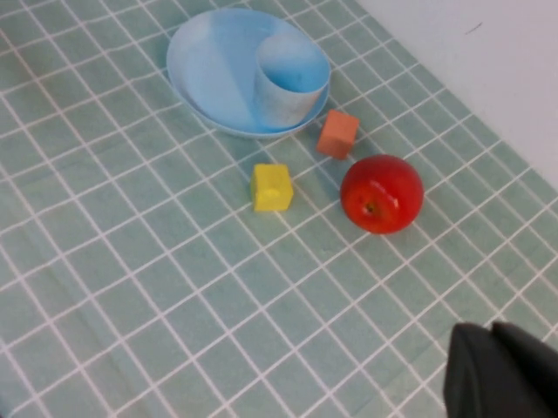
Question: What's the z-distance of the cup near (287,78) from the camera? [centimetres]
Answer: 58.9 centimetres.

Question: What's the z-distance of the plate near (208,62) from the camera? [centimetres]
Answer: 61.7 centimetres.

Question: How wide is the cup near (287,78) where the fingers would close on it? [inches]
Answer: 3.1 inches.

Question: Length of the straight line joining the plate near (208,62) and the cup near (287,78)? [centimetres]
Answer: 9.8 centimetres.

